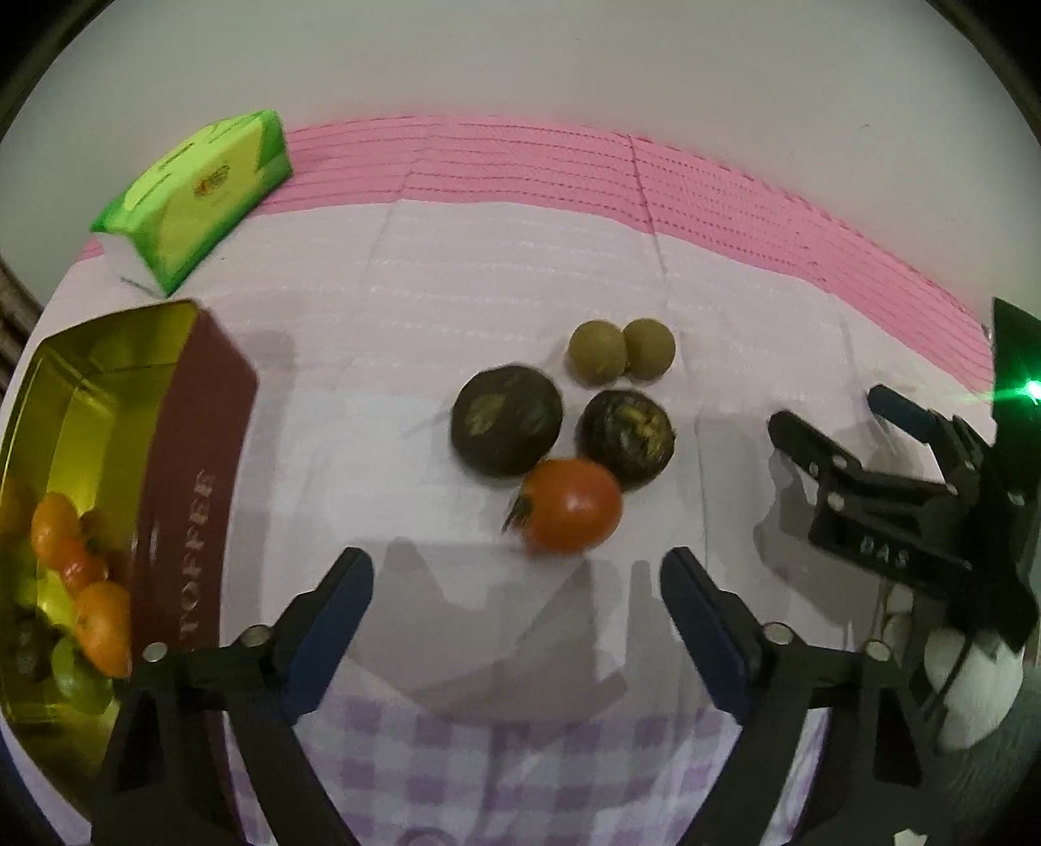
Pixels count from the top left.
Operator: camera to the tomato at (571, 505) distance pls
(Unit: inches) Tell me briefly.
Robot: 5 inches, roughly.
Operator: How far does the camera sit from the cloth at (456, 274)? (Unit: inches) Answer in a sentence.
Robot: Its depth is about 7 inches.
Operator: Using depth, how far is the tomato at (571, 505) from the tin at (196, 495)? (Unit: inches) Tell me briefly.
Robot: approx 5 inches
